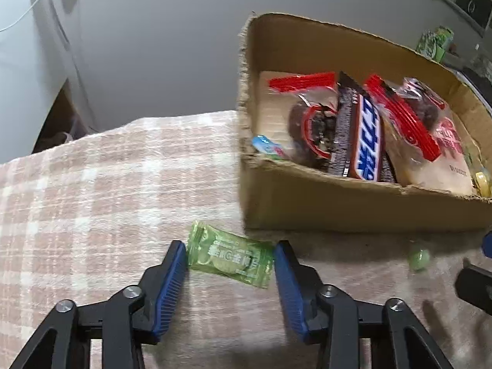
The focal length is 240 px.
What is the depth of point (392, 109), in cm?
9.9
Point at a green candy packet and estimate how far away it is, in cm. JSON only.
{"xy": [229, 259], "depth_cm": 12.3}
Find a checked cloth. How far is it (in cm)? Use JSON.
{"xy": [61, 206], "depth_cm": 13.4}
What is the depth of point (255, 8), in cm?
43.8
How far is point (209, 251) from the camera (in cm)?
12.5
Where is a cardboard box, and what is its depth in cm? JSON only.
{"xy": [363, 206], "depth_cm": 8.8}
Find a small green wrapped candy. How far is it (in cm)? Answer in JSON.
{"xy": [419, 259], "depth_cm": 11.7}
